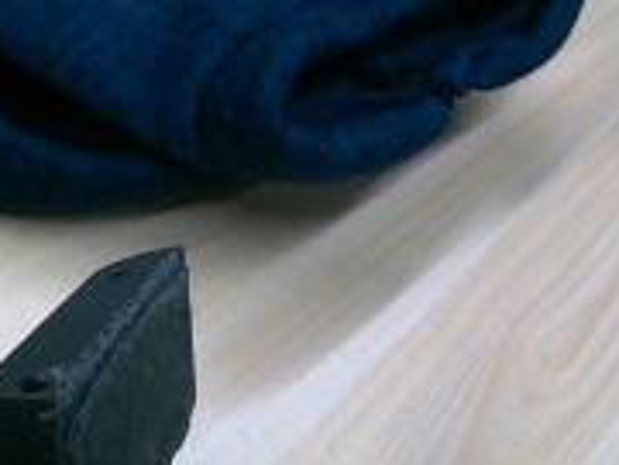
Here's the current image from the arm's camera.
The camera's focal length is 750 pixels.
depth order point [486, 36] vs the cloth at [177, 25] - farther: point [486, 36]
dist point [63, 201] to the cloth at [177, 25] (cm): 5.3
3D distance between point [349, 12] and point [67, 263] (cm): 9.9
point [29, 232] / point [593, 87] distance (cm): 23.7
